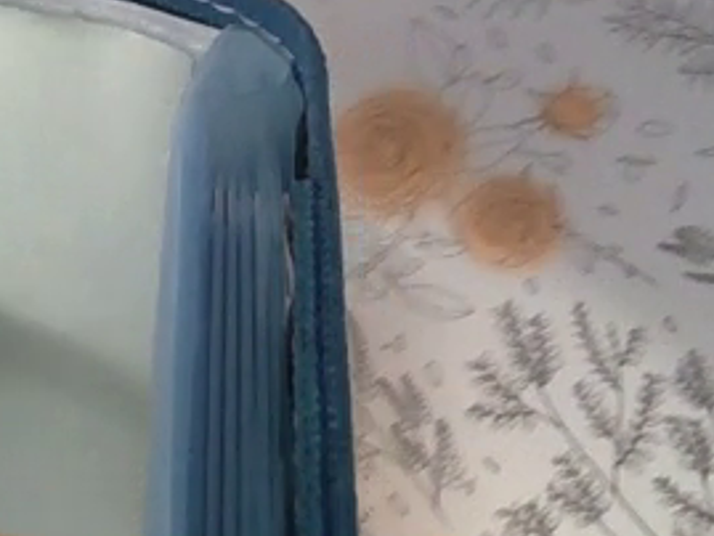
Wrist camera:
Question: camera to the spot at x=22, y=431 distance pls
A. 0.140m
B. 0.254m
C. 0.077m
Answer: A

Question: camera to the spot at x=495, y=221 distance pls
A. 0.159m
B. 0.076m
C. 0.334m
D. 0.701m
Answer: C

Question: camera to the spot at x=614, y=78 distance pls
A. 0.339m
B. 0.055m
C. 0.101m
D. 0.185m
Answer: A

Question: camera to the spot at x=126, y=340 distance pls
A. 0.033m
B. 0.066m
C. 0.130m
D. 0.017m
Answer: C

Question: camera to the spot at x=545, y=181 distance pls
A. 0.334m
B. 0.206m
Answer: A

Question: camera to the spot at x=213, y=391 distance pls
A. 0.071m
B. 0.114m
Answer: A

